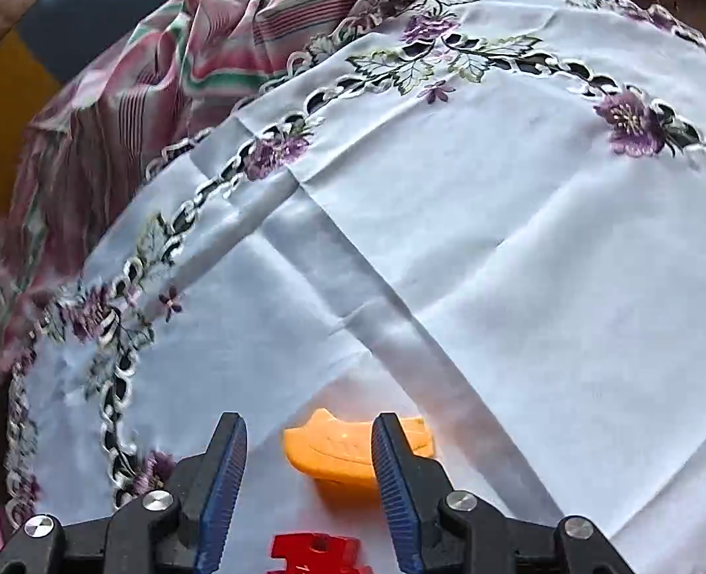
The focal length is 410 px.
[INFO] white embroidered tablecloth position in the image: [515, 223]
